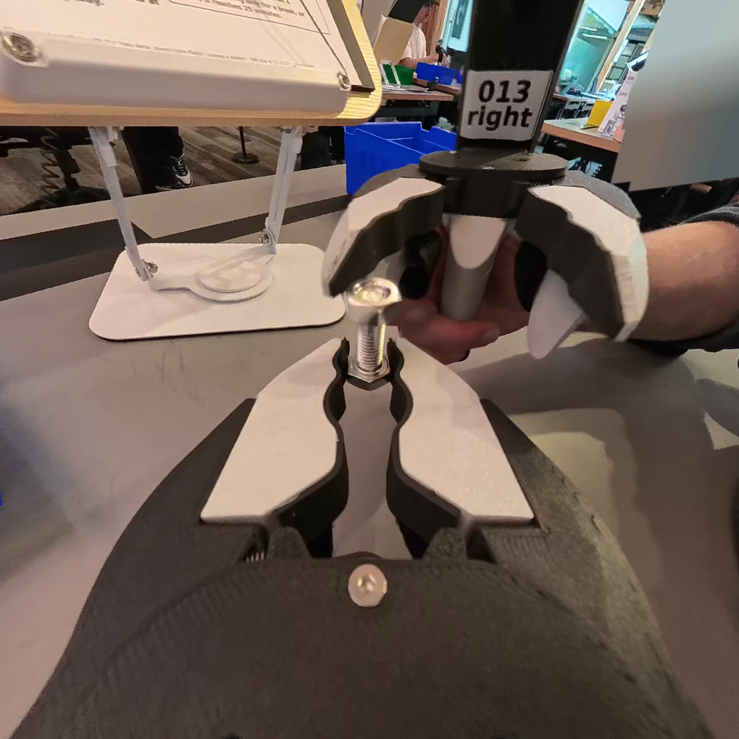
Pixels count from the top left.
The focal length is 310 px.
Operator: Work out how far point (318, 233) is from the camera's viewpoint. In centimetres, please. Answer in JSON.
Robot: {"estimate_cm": 45.2}
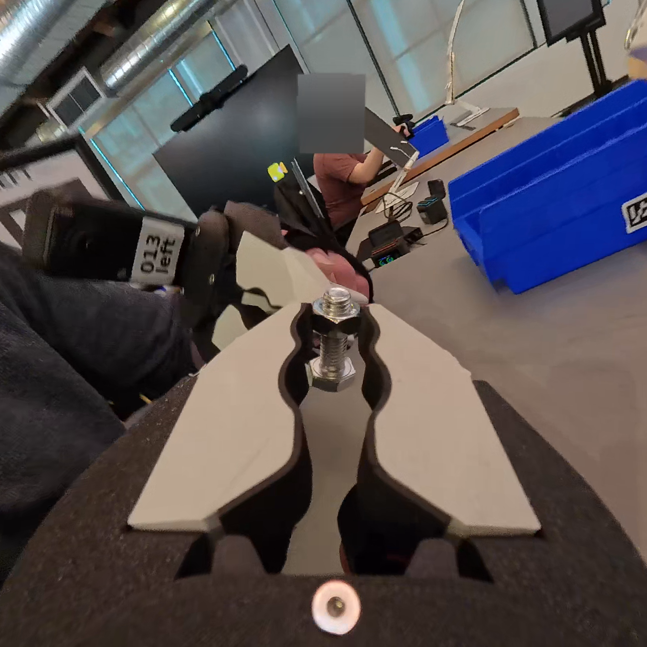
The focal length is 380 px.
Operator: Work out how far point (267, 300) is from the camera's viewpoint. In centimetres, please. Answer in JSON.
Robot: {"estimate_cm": 18.7}
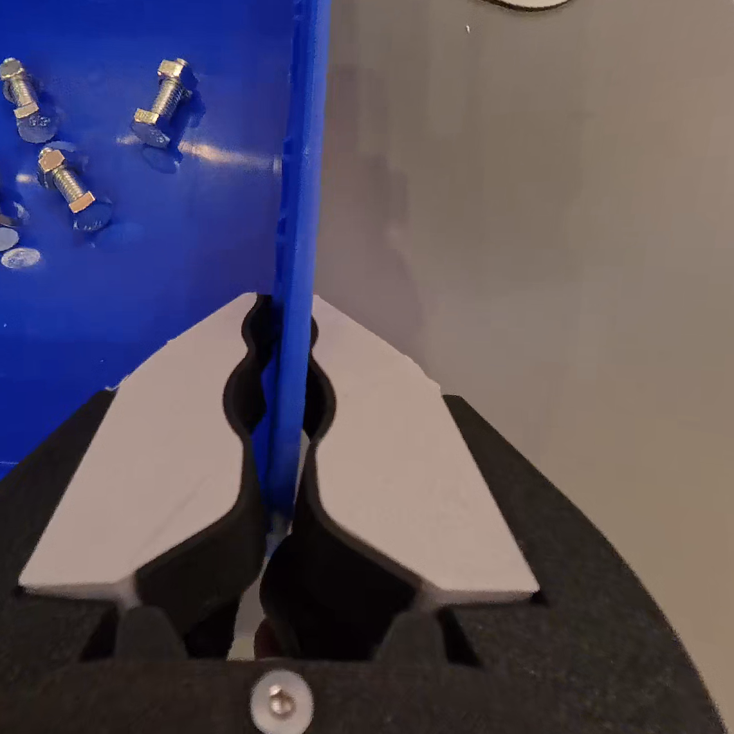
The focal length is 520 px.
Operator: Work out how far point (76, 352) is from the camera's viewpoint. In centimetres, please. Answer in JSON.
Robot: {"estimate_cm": 18.5}
